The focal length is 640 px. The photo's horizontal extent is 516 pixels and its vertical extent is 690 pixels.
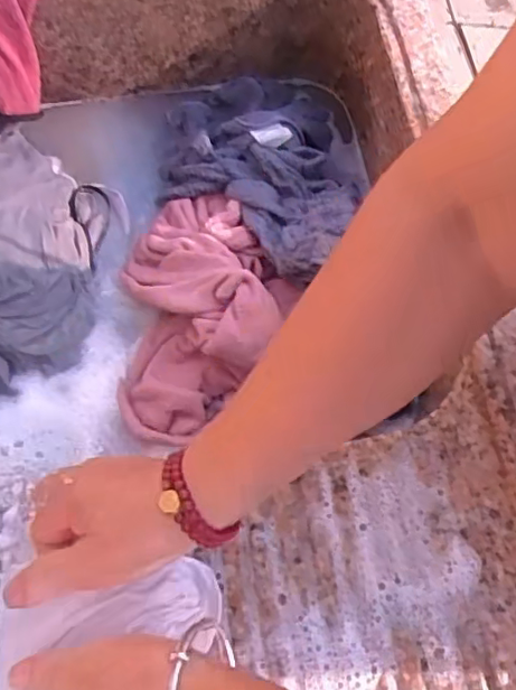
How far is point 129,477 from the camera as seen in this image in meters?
0.370

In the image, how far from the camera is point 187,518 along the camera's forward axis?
1.121 ft

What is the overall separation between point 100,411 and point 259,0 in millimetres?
400

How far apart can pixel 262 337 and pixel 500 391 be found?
7.32 inches

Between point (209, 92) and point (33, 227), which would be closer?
point (33, 227)

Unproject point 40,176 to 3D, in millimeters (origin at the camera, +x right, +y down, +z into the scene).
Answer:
(-204, -159, 602)

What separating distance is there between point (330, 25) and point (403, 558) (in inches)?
18.84

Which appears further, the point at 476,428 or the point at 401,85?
the point at 401,85

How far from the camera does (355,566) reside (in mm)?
426

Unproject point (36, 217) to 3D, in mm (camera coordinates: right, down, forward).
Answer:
(-193, -112, 563)

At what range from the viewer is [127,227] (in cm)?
62.2

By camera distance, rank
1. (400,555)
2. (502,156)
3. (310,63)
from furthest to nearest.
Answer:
(310,63)
(400,555)
(502,156)

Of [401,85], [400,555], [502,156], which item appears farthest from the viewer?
[401,85]

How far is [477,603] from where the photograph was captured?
0.401m

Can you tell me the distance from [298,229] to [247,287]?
2.93 inches

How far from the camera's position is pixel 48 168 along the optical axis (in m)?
0.621

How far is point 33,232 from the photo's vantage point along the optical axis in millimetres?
559

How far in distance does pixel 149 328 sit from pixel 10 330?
0.115m

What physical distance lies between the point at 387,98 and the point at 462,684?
441 mm

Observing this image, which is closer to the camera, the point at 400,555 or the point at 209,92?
the point at 400,555

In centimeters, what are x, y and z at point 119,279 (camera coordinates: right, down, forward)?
(-12.7, -6.1, 59.3)

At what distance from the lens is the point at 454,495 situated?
0.424 meters

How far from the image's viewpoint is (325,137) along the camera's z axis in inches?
25.51
